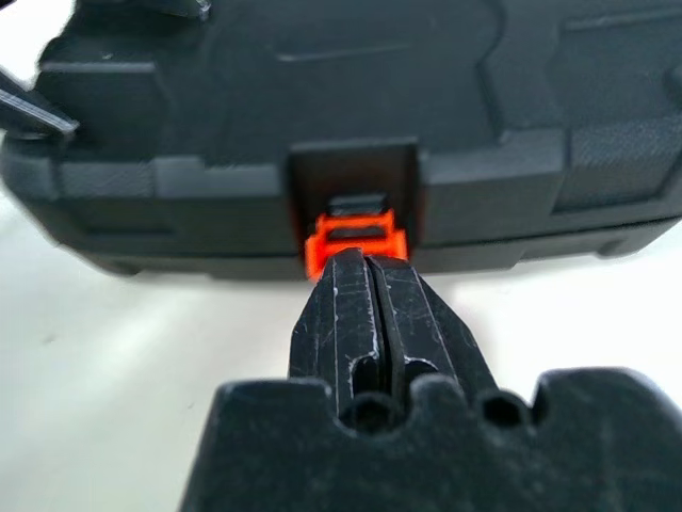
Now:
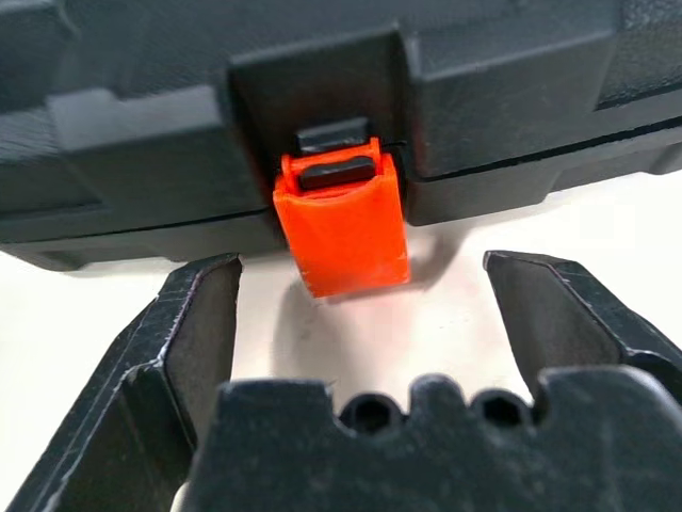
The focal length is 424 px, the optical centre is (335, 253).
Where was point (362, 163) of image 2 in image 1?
[377, 231]
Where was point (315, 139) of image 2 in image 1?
[344, 206]
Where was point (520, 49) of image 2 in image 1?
[498, 172]
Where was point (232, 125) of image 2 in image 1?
[286, 194]
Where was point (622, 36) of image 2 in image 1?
[569, 171]
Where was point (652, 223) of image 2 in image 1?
[594, 297]
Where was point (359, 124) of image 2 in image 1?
[378, 199]
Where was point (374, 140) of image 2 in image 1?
[387, 214]
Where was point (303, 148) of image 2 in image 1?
[334, 213]
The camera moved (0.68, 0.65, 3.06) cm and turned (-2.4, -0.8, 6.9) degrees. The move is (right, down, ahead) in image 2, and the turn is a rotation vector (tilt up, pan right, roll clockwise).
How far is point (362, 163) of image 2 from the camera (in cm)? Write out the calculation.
Same point in image 1: (377, 231)
Lens distortion: small
Corrected for the turn = (377, 231) rotated by (2.4, 0.8, -6.9) degrees = (379, 208)
Parallax in y = 208 - 163 = 45 px
Pixels from centre = 208 - 253 = -45 px
Depth = (focal length * move down - pixels from centre * move ahead) / parallax = (424 * 0.65 - (-45) * 3.06) / 45 = (275.6 - (-137.7)) / 45 = 413.3 / 45 = 9.2 cm
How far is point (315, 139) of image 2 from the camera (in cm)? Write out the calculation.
Same point in image 1: (344, 206)
Lens distortion: small
Corrected for the turn = (344, 206) rotated by (2.4, 0.8, -6.9) degrees = (343, 187)
Parallax in y = 187 - 139 = 48 px
Pixels from centre = 187 - 253 = -66 px
Depth = (focal length * move down - pixels from centre * move ahead) / parallax = (424 * 0.65 - (-66) * 3.06) / 48 = (275.6 - (-201.96)) / 48 = 477.56 / 48 = 9.9 cm
